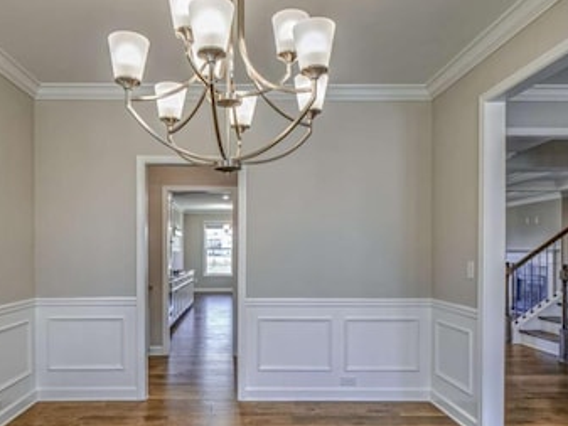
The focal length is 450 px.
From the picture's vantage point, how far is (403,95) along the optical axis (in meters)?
4.04

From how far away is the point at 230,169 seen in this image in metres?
2.07

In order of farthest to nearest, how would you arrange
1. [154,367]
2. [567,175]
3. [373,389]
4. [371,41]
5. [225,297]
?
[225,297] > [567,175] > [154,367] > [373,389] > [371,41]

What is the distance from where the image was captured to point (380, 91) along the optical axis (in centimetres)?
400

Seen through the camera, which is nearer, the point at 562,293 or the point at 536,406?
the point at 536,406

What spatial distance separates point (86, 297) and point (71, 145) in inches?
51.2

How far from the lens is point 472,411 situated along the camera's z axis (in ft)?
10.7

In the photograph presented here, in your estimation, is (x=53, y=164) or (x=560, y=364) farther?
(x=560, y=364)

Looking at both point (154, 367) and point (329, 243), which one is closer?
point (329, 243)

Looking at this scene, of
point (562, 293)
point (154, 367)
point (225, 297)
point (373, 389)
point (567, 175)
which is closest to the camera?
point (373, 389)

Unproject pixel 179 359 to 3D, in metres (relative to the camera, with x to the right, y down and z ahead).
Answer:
(-1.27, 1.77, 5.19)

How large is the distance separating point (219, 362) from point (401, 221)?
8.61ft

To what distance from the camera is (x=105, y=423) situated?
3116mm

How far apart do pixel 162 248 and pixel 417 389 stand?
10.8ft

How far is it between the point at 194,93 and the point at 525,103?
9.08 ft

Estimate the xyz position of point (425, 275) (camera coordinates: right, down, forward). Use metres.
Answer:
(1.18, 0.55, 4.01)

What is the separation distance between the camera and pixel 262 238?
3.89m

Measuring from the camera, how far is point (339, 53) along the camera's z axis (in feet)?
10.9

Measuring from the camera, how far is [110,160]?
3744 mm

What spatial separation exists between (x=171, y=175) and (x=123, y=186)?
178 centimetres

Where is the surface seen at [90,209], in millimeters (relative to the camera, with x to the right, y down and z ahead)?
(-1665, -25, 3701)

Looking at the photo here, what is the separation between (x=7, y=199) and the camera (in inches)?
124

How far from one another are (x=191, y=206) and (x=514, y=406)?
9.74 metres
